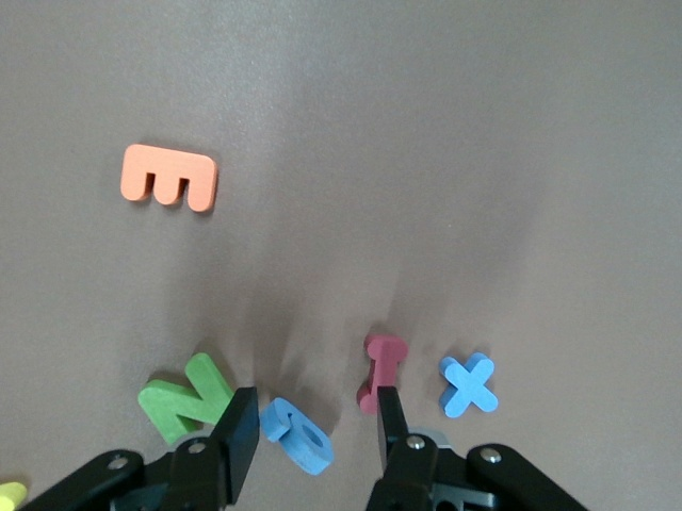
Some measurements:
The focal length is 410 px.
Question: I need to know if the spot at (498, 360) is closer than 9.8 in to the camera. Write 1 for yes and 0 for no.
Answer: 1

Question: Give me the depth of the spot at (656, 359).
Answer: About 195 mm.

